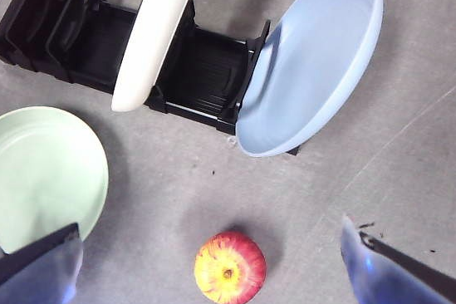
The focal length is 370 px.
Gripper needs to go left or right to reach the apple @ x=229, y=270?
[1] left [2] right

[2] right

Does the TCP fall short of the green plate @ x=30, y=174 after 14 centimetres along its heading?
[1] No [2] Yes

[2] Yes

How much more must the gripper move forward for its fingers to be level with the apple @ x=229, y=270?
[1] 9 centimetres [2] 2 centimetres [3] 4 centimetres [4] 18 centimetres

[4] 18 centimetres

